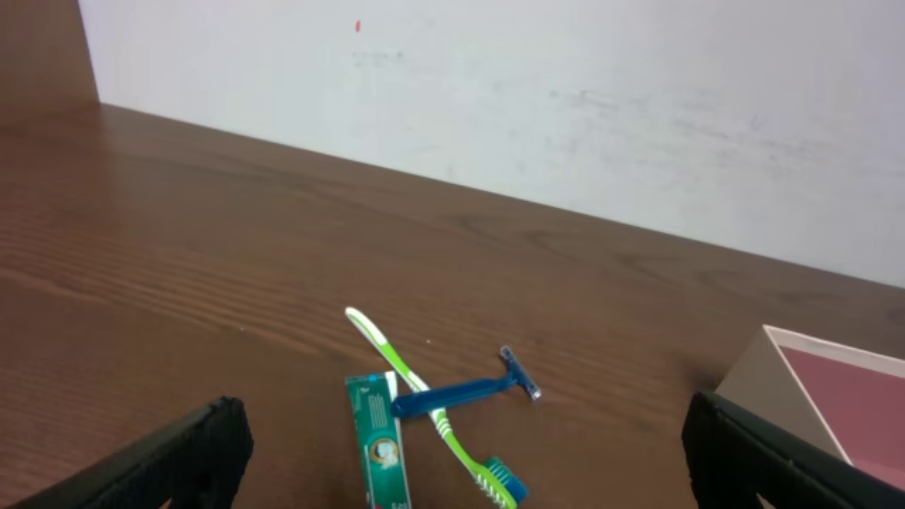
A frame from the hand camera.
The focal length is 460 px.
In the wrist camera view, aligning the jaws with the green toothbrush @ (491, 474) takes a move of 20 millimetres to the right and 154 millimetres down.
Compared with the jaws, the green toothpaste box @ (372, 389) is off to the left.
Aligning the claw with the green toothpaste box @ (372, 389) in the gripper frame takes 53 millimetres to the left and 133 millimetres down.
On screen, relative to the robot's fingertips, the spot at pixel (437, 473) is lower.
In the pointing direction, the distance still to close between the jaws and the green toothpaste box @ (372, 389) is 154 millimetres.
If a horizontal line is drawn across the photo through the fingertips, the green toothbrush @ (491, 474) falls below it.
